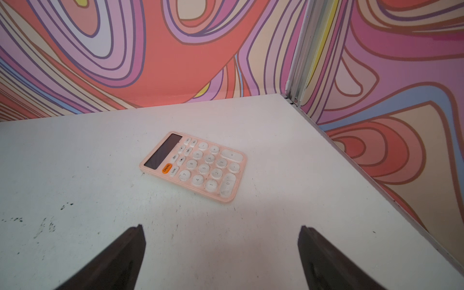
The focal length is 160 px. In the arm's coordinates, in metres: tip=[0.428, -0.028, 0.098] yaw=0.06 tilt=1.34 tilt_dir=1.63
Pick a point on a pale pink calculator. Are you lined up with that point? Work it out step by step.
Pale pink calculator: pixel (199, 164)
Where the gripper would land if it went straight down: (223, 281)
Gap right in the image ≈ -0.038 m
Gap up in the image ≈ 0.124 m
Image right, in the arm's axes = (cos(yaw), sin(yaw)) = (cos(0.06), sin(0.06)) = (0.998, 0.060)
Image up, in the arm's axes = (-sin(yaw), cos(yaw)) = (-0.060, 0.998)
Move = gap right × image right + gap up × image up = -0.038 × (0.998, 0.060) + 0.124 × (-0.060, 0.998) = (-0.045, 0.121) m
Target = tip + move = (0.428, -0.028) + (-0.045, 0.121) = (0.383, 0.093) m
Distance to move = √((-0.045)² + 0.121²) = 0.129 m
Lined up (within 0.02 m)? 0.129 ≥ 0.02, so no
